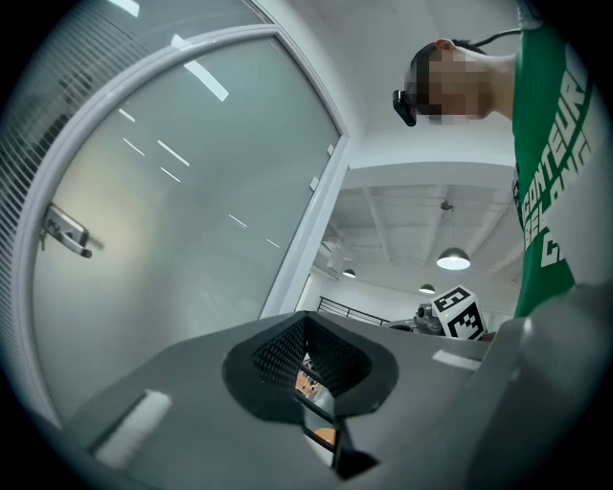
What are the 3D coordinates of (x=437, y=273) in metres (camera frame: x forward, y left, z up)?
(4.354, -4.947, -1.193)

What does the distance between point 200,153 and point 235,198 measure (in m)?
0.185

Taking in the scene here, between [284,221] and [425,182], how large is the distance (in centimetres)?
96.9

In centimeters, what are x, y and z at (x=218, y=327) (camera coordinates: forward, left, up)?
(44.7, 33.5, -32.5)

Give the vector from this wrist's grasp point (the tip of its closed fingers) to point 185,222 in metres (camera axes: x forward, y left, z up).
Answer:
(0.239, 0.368, 0.111)

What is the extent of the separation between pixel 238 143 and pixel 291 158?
255mm

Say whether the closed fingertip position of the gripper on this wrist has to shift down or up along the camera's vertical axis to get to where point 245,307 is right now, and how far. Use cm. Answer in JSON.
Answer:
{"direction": "down", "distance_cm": 21.3}

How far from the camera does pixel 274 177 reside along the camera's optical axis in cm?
56.2

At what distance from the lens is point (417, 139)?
0.787m

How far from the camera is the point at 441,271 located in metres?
4.297

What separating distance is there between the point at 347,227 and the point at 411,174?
355.3 centimetres

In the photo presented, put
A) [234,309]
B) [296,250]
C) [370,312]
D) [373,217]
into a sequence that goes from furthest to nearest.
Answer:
1. [370,312]
2. [373,217]
3. [296,250]
4. [234,309]

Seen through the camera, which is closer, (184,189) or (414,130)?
(184,189)

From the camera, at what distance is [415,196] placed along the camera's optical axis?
2.355 m

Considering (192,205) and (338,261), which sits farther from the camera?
(338,261)

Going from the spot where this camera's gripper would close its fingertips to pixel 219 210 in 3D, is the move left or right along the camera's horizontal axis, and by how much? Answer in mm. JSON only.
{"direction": "left", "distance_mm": 295}

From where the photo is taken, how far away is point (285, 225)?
0.642 meters

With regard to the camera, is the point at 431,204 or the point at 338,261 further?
the point at 338,261

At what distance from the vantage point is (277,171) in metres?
0.569

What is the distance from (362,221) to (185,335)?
3976 millimetres

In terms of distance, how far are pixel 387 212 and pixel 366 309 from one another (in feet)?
13.924

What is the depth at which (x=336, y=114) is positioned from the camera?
2.561 ft

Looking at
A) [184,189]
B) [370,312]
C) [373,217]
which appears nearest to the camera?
[184,189]

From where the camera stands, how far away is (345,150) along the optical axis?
0.893 meters

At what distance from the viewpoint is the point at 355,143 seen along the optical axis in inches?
39.99

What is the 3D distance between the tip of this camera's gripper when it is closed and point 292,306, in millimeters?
617

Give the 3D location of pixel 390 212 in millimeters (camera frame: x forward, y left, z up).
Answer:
(3038, -1911, 677)
